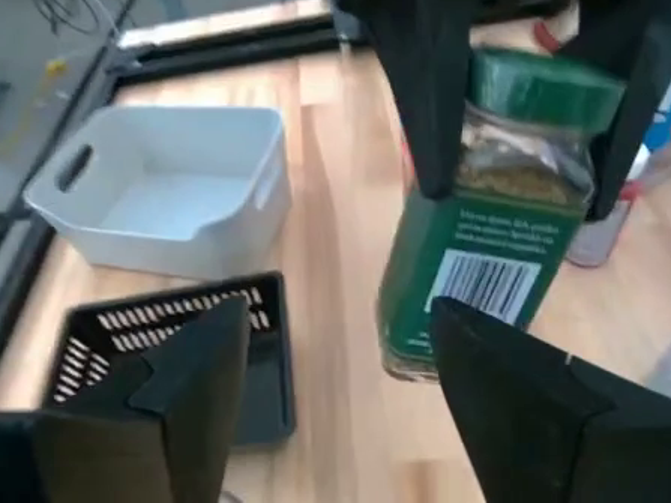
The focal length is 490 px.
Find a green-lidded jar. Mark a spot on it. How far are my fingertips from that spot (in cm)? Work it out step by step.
Where the fingertips would meet: pixel (343, 322), depth ≈ 11.0 cm
Green-lidded jar: pixel (482, 239), depth ≈ 13.7 cm
Forward = object depth − fingertip depth = 13.7 − 11.0 = 2.7 cm
Right of the fingertips ≈ 4.2 cm
Down from the fingertips ≈ -1.8 cm
Total distance = √(forward² + right² + down²) = √(2.7² + 4.2² + (-1.8)²) = 5.3 cm
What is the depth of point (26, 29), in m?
3.296
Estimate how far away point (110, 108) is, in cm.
45.7
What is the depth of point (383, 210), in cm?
42.4
